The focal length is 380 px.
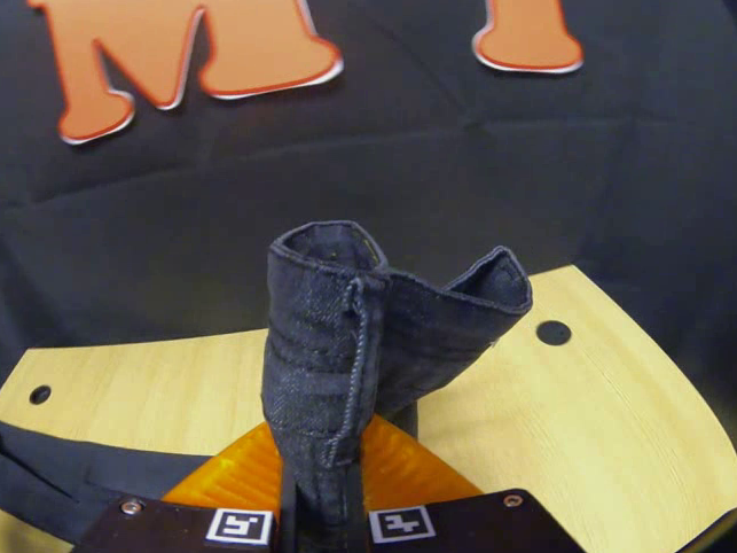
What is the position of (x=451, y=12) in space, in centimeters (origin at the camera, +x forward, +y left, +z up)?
(29.3, -10.5, 31.7)

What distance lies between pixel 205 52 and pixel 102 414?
22.01 inches

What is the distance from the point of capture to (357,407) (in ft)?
0.370

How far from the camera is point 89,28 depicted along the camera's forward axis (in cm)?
22.7

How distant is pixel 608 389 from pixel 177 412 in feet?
1.863

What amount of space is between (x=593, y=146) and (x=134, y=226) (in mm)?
660

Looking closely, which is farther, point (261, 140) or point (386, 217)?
point (386, 217)

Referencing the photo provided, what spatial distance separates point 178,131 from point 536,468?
1.881 ft

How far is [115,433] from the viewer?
0.370 meters

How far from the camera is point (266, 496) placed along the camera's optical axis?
84mm

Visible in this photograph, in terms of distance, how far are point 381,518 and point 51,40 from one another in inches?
22.07

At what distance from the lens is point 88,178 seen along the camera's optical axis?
14.14 inches

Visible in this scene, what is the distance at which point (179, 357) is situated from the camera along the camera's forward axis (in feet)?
1.655

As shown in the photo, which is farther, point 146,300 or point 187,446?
point 146,300

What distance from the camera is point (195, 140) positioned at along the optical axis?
35.3 centimetres

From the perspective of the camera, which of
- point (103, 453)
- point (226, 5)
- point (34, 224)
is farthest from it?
point (34, 224)

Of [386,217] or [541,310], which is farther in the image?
[541,310]

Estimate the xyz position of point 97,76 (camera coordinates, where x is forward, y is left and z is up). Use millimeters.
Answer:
(273, 300, 260)

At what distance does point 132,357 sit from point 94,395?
0.104m

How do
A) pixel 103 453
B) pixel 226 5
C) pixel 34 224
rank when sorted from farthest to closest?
pixel 34 224
pixel 103 453
pixel 226 5

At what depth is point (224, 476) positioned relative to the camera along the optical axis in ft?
0.296

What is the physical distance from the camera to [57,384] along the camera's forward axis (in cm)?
44.2

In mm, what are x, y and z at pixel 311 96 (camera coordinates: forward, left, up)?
(341, 55, 214)
